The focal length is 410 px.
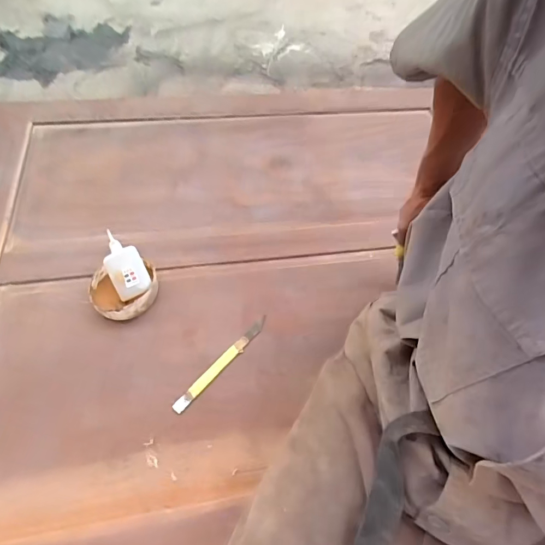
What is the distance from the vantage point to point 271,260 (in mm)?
715

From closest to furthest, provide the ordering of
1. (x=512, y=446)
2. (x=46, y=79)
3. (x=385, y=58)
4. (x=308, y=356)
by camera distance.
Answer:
(x=512, y=446), (x=308, y=356), (x=46, y=79), (x=385, y=58)

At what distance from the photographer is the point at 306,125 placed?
0.96m

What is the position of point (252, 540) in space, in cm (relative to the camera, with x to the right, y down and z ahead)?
(-1.9, 25.7, 40.3)

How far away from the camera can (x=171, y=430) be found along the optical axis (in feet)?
1.75

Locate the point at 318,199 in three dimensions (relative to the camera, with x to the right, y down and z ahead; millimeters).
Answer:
(89, -143, 812)

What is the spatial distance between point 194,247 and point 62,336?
251 millimetres

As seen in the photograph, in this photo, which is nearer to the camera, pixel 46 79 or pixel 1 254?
pixel 1 254

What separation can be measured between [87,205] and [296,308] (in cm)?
43.6

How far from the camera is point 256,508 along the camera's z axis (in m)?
0.43

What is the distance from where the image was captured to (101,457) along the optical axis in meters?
0.51

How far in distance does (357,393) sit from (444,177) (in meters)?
0.30

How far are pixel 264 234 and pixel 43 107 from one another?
0.63 meters

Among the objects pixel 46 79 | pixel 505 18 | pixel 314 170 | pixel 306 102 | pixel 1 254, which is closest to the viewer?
pixel 505 18

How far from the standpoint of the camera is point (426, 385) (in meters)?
0.34

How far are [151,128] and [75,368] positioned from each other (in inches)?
22.54

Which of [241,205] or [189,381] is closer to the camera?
[189,381]

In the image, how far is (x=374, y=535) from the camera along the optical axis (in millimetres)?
370

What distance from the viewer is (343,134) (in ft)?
3.02

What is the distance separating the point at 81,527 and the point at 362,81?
2349mm

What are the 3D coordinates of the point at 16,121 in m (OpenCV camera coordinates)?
(-0.571, -0.337, 0.916)

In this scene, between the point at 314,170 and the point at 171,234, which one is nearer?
the point at 171,234

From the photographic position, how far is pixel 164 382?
1.864 feet
